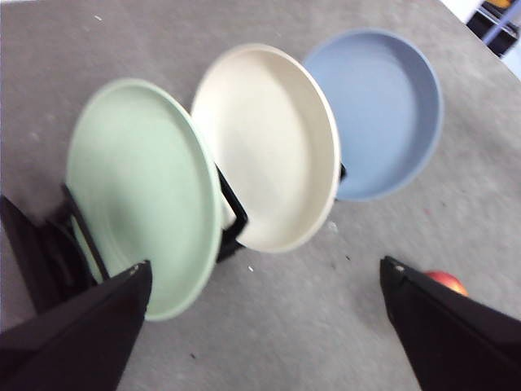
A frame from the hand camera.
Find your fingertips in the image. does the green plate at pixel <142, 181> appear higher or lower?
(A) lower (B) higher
(B) higher
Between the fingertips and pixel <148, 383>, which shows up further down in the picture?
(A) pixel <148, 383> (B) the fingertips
(A) pixel <148, 383>
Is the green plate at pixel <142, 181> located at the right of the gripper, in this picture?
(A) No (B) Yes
(A) No
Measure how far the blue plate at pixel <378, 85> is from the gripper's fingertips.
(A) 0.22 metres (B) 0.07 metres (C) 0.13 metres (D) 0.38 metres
(D) 0.38 metres
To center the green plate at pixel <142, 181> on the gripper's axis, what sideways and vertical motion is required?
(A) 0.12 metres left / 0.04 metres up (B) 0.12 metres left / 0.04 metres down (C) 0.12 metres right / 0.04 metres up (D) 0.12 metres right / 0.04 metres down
(B) 0.12 metres left / 0.04 metres down
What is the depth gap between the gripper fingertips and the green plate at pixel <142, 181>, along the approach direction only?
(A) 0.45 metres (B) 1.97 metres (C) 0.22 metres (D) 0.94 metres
(C) 0.22 metres
